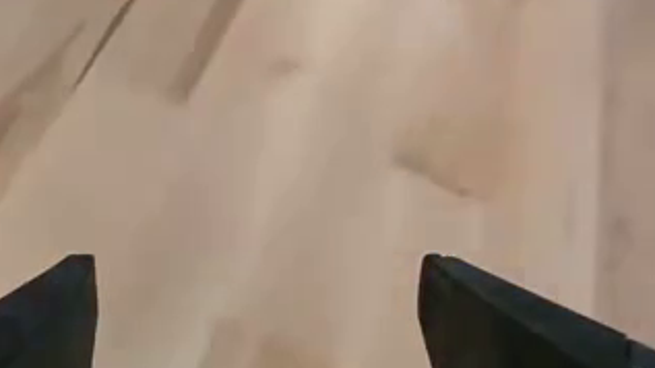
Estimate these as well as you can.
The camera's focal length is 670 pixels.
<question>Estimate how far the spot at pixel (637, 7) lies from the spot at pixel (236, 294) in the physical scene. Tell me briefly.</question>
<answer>Roughly 29.9 centimetres.</answer>
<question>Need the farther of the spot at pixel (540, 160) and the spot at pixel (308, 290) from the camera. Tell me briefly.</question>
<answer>My answer is the spot at pixel (540, 160).</answer>
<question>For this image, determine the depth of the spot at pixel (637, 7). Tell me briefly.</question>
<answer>The spot at pixel (637, 7) sits about 40.7 centimetres away.</answer>
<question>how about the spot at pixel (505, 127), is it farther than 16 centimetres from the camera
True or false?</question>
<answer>true</answer>
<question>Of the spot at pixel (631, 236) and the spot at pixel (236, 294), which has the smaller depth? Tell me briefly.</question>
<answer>Looks like the spot at pixel (236, 294).</answer>
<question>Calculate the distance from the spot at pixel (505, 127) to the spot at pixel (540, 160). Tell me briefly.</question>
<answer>Roughly 2.1 centimetres.</answer>
